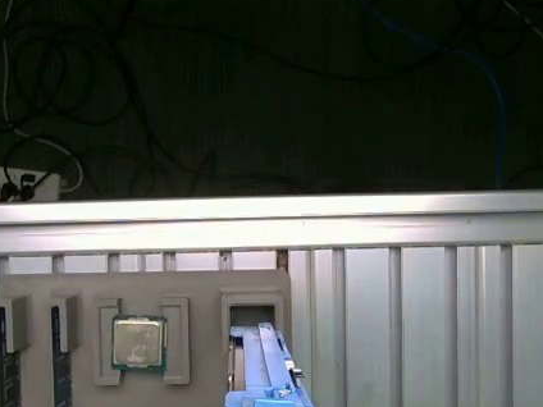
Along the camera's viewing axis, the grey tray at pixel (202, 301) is 0.348 m out.
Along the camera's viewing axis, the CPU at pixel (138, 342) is 0.338 m out.
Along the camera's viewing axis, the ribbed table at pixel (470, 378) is 0.358 m out.
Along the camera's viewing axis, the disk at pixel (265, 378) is 0.170 m out.
